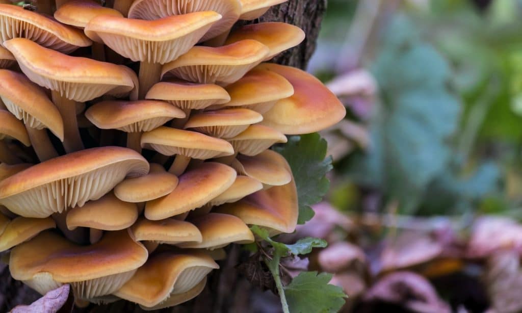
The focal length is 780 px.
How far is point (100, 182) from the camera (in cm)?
27.4
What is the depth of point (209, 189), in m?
0.271
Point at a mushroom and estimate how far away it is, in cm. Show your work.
Location: (78, 263)
Edge pixels: (8, 265), (146, 260)
Size in the image = sqrt((146 - 8)**2 + (265 - 260)**2) = 138 px
Physical size ~ 4.9 cm
Depth = focal length * physical size / size in the image = 780 * 4.9 / 138 = 27.7 cm
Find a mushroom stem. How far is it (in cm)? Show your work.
Location: (68, 122)
Edge pixels: (59, 92), (76, 151)
Size in the image = sqrt((76 - 59)**2 + (151 - 92)**2) = 61 px
Physical size ~ 2.2 cm
Depth = focal length * physical size / size in the image = 780 * 2.2 / 61 = 28.1 cm
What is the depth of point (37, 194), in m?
0.270
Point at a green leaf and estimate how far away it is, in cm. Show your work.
Location: (307, 171)
Edge pixels: (304, 135), (311, 216)
Size in the image = sqrt((311 - 304)**2 + (216 - 135)**2) = 81 px
Physical size ~ 3.5 cm
Depth = focal length * physical size / size in the image = 780 * 3.5 / 81 = 33.7 cm
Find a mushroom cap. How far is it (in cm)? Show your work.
Location: (152, 35)
Edge pixels: (89, 37), (220, 17)
Size in the image = sqrt((220 - 89)**2 + (37 - 17)**2) = 133 px
Physical size ~ 4.4 cm
Depth = focal length * physical size / size in the image = 780 * 4.4 / 133 = 25.8 cm
